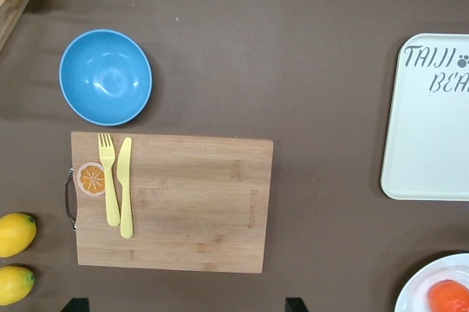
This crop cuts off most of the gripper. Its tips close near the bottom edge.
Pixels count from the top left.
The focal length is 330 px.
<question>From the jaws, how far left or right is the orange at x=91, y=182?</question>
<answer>I'd say 7.3 in left.</answer>
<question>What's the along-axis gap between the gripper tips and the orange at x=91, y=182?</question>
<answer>15.3 in forward.</answer>
